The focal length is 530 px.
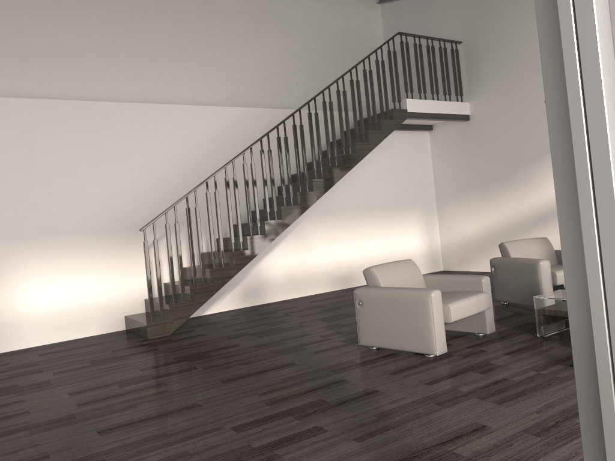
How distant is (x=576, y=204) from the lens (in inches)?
45.1

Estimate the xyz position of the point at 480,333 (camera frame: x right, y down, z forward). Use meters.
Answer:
(1.56, 1.12, 4.81)

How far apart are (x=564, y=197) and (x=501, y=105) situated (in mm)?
8318

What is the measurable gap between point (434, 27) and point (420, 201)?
10.7 feet

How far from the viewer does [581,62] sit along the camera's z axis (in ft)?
3.48

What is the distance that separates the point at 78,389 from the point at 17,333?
2.51 metres

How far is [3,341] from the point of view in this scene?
20.3 ft

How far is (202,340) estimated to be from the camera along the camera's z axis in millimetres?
5760

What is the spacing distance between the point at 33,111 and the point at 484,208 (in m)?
7.11

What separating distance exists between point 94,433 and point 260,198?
202 inches

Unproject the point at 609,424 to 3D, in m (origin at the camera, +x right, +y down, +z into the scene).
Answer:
(0.60, 0.43, 1.06)

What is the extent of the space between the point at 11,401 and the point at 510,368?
12.4ft

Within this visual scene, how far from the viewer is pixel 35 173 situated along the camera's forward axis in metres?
6.48

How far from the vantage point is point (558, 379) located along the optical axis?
11.3ft

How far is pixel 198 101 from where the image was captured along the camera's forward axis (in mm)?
8781

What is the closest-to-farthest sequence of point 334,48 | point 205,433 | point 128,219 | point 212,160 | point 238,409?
point 205,433 → point 238,409 → point 128,219 → point 212,160 → point 334,48

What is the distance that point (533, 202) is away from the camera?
848 centimetres

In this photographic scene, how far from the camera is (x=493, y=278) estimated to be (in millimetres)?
6270

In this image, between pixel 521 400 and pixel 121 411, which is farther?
pixel 121 411

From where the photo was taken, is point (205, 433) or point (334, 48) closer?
point (205, 433)

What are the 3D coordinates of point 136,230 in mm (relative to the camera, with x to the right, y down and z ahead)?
(-2278, 279, 7095)

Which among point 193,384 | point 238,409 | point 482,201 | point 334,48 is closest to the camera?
point 238,409

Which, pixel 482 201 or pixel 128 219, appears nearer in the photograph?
pixel 128 219
